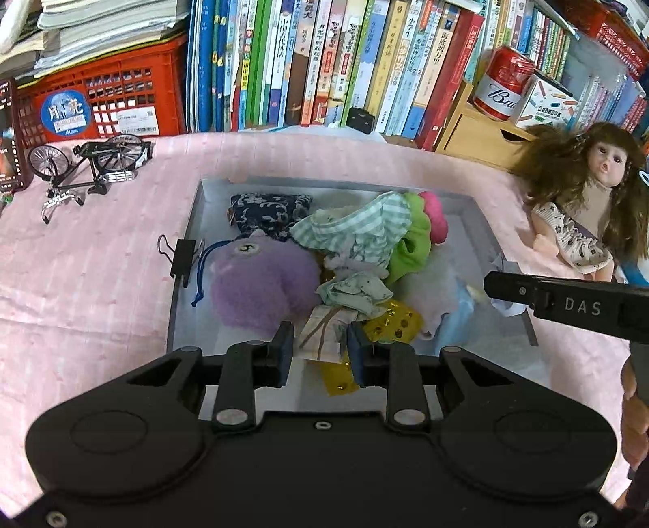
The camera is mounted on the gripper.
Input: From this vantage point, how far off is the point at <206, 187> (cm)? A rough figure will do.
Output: 27 centimeters
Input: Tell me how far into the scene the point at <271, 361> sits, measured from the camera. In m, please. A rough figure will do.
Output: 0.09 meters
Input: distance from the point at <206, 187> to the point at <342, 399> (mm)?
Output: 220 millimeters
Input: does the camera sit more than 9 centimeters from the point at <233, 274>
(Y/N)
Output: Y
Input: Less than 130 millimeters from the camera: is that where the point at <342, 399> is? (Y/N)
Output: N
